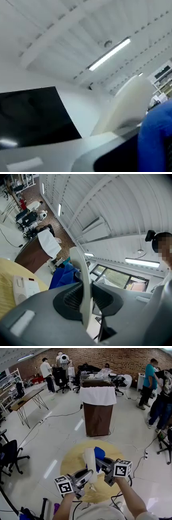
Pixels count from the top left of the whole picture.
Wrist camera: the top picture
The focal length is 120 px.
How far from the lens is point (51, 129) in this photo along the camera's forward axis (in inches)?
41.13

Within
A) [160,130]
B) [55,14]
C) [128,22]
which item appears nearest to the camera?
[160,130]

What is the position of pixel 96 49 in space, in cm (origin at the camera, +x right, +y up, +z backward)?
(24.1, 92.4, -311.2)

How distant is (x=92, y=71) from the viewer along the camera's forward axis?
374.3 cm

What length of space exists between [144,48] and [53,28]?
336.1 centimetres

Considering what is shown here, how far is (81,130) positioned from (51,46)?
1.70 m

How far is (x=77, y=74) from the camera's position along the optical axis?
369.1 cm

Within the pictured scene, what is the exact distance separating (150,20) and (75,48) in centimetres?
221.4

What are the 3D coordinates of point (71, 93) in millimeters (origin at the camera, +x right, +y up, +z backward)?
(-362, -200, -3362)

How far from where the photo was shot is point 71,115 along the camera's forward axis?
2689 mm

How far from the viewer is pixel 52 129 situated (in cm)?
104.9

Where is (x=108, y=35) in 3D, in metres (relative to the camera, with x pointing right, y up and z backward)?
(0.456, 1.214, -2.784)

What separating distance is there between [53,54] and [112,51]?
1261mm

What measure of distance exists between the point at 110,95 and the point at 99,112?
1430 millimetres

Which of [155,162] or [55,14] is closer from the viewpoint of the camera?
[155,162]

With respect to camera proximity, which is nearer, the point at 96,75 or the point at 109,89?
the point at 96,75

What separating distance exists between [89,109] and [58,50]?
1694 mm

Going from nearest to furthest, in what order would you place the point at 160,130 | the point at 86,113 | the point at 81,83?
the point at 160,130 → the point at 86,113 → the point at 81,83

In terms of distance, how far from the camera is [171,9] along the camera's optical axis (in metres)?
2.53

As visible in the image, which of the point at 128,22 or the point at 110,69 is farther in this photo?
the point at 110,69

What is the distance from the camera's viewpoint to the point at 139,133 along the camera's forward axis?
8.1cm

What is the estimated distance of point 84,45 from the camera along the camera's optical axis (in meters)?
2.81

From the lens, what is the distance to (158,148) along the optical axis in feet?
0.23
